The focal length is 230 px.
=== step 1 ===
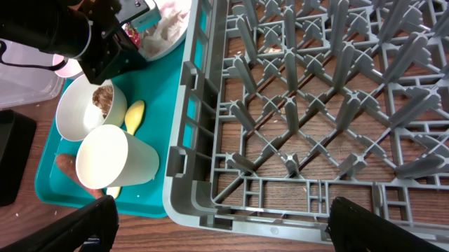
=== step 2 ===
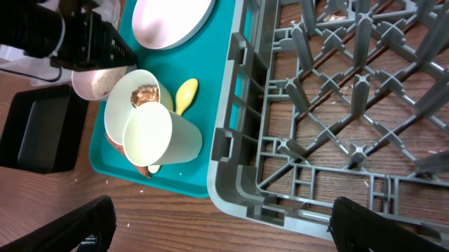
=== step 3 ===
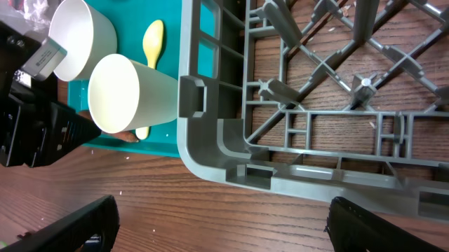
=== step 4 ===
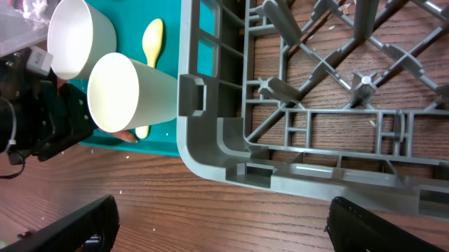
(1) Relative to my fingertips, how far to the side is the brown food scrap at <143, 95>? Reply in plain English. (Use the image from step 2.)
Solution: It's 13.1 cm left.
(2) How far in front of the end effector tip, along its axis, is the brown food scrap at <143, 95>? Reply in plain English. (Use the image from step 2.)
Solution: It's 28.8 cm.
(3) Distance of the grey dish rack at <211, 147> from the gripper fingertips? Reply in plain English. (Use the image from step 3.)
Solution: roughly 8.9 cm
